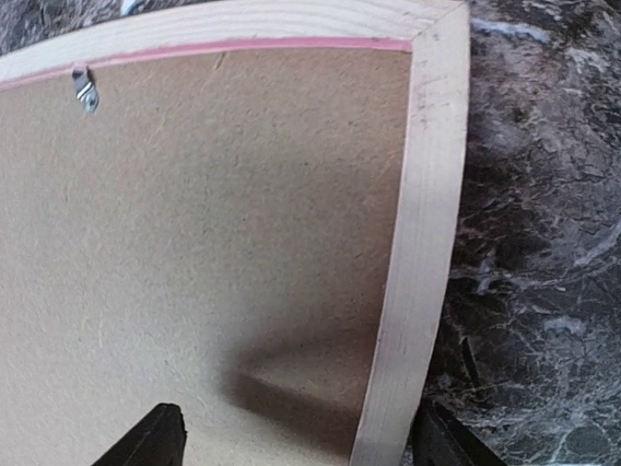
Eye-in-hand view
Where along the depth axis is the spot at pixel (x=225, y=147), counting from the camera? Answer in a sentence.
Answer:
Along the camera's viewing axis, the spot at pixel (x=225, y=147) is 10.7 centimetres out.
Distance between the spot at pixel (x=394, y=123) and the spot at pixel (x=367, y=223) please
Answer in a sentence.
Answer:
The straight-line distance between the spot at pixel (x=394, y=123) and the spot at pixel (x=367, y=223) is 2.8 centimetres.
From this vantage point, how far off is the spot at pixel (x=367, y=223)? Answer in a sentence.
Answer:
Relative to the camera, the spot at pixel (x=367, y=223) sits at a depth of 9.9 centimetres.
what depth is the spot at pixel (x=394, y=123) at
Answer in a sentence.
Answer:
The distance from the camera to the spot at pixel (x=394, y=123) is 9.4 centimetres.
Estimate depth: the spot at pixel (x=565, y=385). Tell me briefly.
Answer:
The depth of the spot at pixel (x=565, y=385) is 9.2 centimetres.
